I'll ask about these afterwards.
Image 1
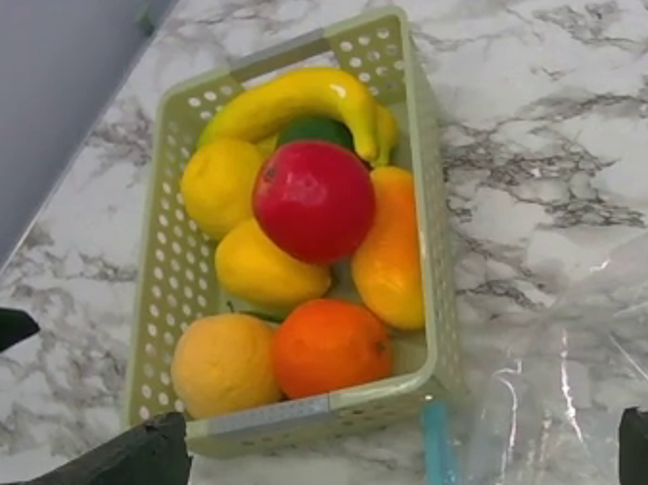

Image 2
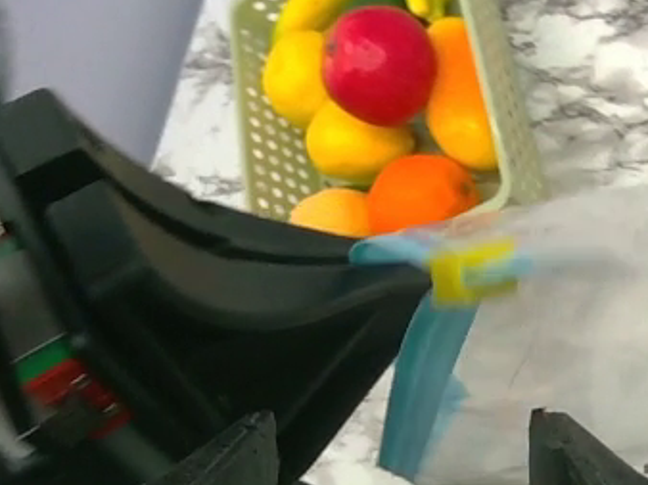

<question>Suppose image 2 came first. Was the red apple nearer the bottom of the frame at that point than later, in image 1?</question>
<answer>no</answer>
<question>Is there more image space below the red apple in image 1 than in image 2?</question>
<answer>no</answer>
